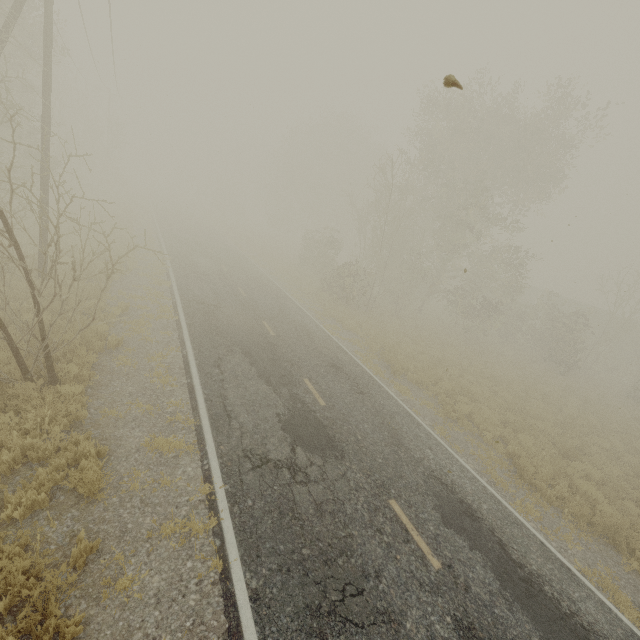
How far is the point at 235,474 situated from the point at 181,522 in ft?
4.51

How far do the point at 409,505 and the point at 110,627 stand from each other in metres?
5.73

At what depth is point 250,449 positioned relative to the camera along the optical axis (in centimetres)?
754

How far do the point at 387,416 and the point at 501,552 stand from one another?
4.54 meters

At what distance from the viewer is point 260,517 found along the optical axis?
6035mm

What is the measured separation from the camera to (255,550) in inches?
215

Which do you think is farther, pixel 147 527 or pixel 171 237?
pixel 171 237

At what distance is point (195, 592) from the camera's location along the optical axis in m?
4.80

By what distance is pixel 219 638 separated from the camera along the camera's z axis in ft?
14.4

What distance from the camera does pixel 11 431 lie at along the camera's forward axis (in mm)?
5969

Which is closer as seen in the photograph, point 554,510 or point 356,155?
point 554,510

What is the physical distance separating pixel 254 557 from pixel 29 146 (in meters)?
9.04

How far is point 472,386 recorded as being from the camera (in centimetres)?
1620

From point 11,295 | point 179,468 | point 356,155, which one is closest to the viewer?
point 179,468

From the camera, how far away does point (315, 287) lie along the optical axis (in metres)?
24.5

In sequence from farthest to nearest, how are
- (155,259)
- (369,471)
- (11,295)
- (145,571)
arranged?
(155,259)
(11,295)
(369,471)
(145,571)

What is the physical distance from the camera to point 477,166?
848 inches

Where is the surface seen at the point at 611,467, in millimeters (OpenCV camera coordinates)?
(11422, 5780, 12539)

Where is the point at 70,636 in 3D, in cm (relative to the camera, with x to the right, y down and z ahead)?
(-306, 388, 392)

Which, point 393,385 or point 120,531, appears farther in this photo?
point 393,385

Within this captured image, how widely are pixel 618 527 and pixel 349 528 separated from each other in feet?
26.6
